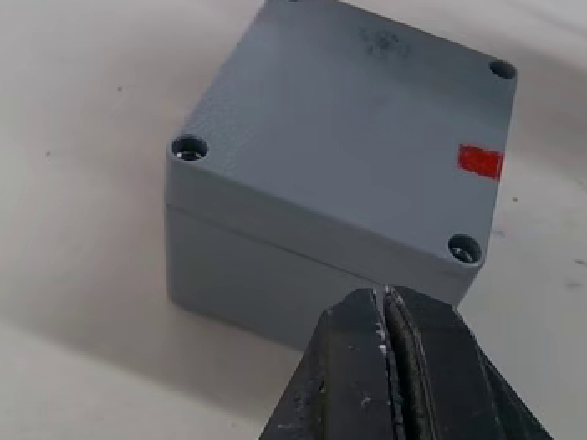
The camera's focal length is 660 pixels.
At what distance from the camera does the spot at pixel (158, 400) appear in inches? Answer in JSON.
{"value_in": 6.4}
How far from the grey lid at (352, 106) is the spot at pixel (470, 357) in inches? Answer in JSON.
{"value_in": 3.9}
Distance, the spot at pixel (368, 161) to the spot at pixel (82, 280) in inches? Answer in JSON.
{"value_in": 3.3}
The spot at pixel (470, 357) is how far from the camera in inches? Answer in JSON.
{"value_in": 2.8}
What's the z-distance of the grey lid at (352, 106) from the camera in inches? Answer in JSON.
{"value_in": 6.3}
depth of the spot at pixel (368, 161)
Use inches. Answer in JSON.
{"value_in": 5.9}
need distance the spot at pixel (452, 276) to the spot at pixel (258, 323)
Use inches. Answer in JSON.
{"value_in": 2.3}
